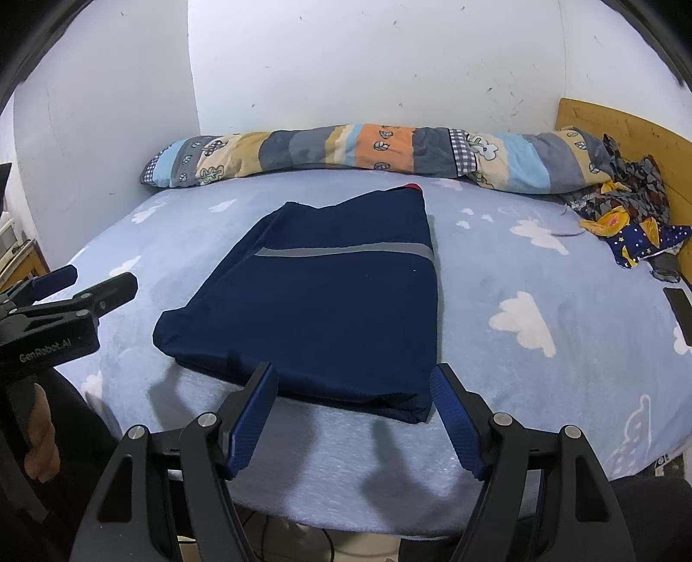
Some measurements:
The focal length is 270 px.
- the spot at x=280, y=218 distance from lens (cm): 38.7
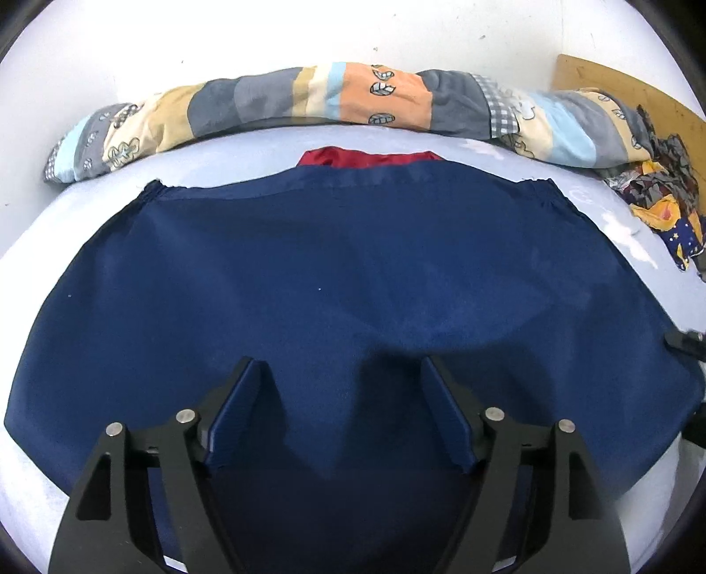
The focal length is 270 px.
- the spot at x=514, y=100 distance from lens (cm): 36.6
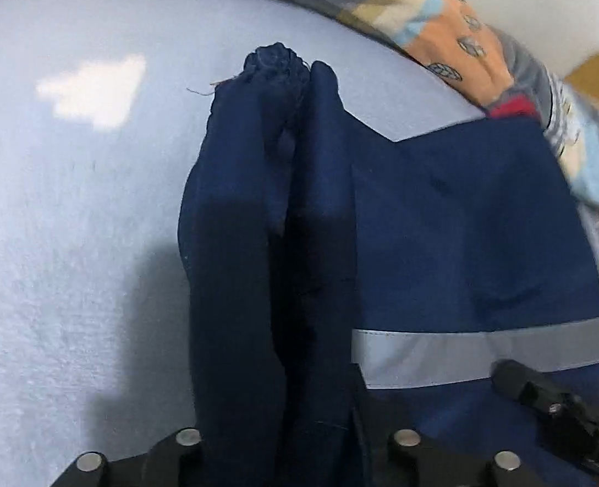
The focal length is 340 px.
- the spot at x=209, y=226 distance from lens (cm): 8.6
